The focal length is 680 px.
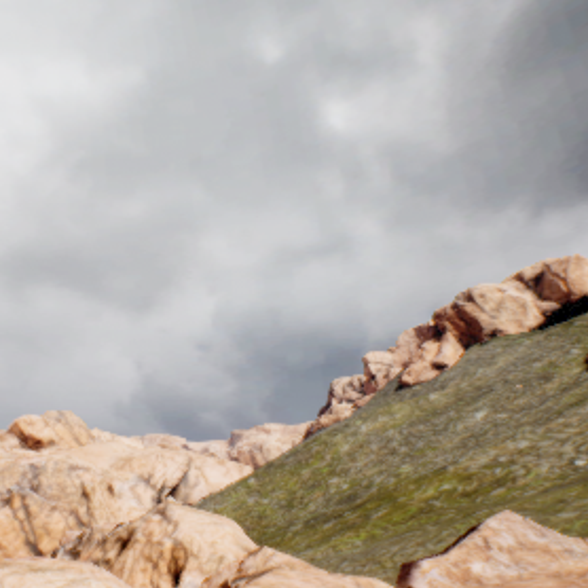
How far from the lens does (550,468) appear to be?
50857mm

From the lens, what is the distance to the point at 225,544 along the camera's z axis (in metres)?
35.4

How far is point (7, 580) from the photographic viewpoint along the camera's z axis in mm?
21911

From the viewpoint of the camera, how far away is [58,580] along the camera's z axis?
22.4 m

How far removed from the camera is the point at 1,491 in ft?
231

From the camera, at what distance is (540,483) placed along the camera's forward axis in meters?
46.7

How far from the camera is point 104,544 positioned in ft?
123

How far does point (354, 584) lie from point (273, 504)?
181ft

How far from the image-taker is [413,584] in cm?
1456

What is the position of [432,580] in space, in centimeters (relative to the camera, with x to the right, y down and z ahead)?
(271, 599, 1426)

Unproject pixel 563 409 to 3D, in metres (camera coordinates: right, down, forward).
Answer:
(24.67, 11.41, 68.54)

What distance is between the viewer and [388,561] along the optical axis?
105 feet

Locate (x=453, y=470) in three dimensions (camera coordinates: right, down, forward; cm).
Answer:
(1246, 1487, 5762)

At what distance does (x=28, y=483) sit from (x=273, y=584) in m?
61.5

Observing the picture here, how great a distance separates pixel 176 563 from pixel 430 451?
46.1 metres

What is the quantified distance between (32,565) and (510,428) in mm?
56048

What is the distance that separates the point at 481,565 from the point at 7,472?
228 ft

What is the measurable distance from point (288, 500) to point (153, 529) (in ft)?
139
